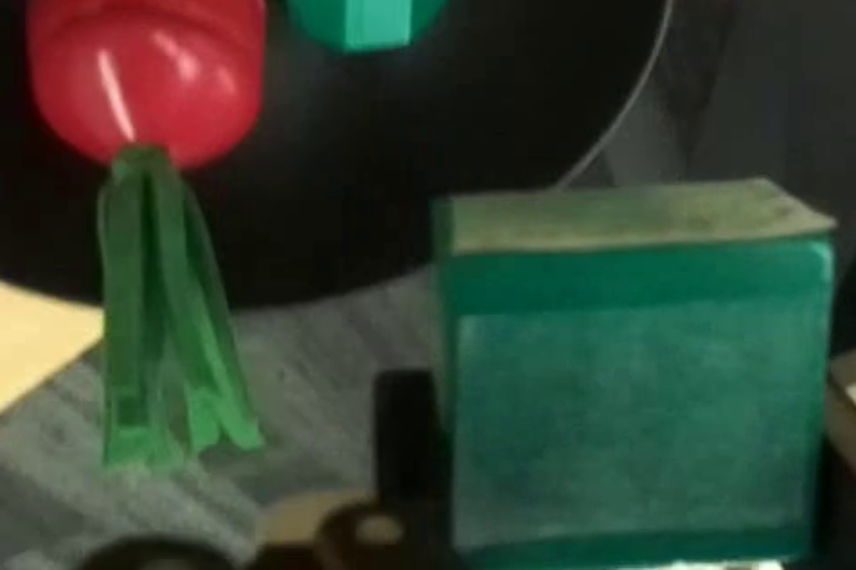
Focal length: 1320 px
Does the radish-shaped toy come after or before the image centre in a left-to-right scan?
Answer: before
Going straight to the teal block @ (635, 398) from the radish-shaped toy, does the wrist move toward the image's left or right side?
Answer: right
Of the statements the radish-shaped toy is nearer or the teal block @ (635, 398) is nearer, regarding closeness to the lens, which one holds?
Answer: the teal block is nearer
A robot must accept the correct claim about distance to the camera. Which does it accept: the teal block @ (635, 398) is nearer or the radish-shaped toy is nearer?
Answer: the teal block is nearer
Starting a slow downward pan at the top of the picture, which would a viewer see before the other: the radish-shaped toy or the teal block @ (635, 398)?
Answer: the radish-shaped toy
